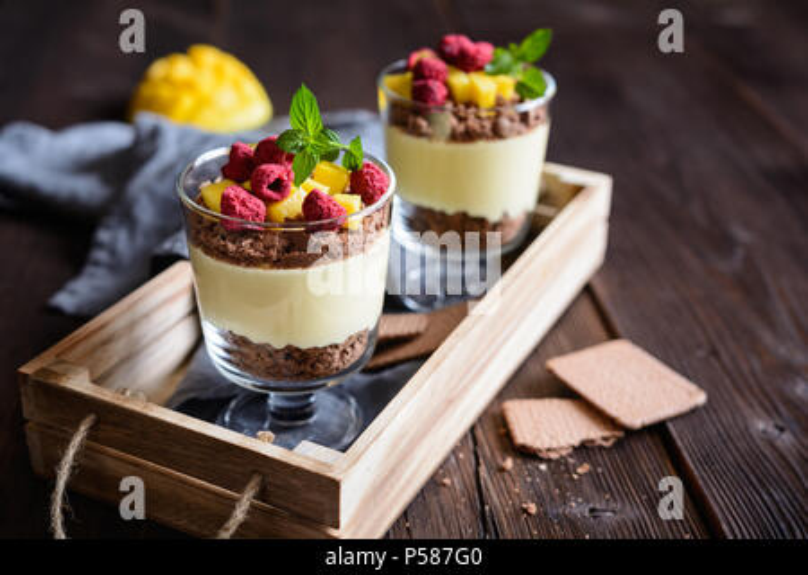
The width across the layered dessert in glass located at (288, 279) works out to 0.08 m.
The distance from the camera to the yellow mango pieces located at (203, 90) is 0.93 m.
Along the camera's viewing axis, the mint sprig located at (315, 139) is 0.60 m out.
